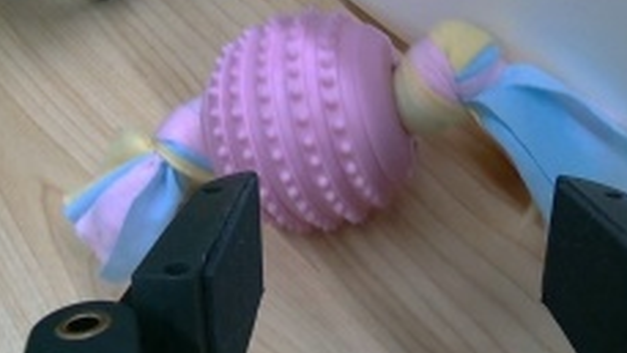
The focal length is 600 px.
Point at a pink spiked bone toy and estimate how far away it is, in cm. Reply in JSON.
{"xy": [313, 110], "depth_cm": 13.4}
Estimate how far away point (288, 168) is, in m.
0.138
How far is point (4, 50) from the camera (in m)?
0.216
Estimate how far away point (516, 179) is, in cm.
18.4
